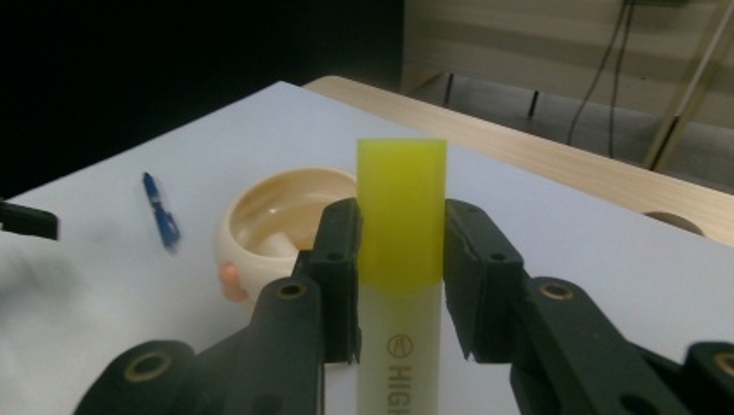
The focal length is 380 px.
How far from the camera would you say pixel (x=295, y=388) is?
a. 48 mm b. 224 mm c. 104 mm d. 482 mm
a.

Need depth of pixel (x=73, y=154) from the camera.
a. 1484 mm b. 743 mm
b.

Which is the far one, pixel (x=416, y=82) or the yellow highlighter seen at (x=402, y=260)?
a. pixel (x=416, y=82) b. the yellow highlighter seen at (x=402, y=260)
a.

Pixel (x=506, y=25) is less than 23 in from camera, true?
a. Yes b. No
b.

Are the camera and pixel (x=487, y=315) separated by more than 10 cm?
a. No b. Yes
a.

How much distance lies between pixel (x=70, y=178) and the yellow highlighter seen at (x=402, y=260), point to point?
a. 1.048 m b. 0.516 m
b.

